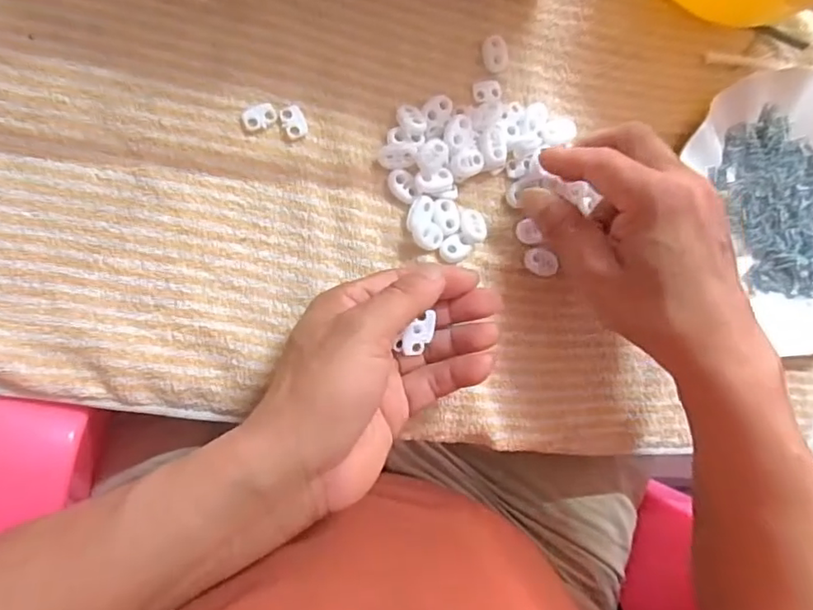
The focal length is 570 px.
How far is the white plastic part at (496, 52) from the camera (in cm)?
35.0
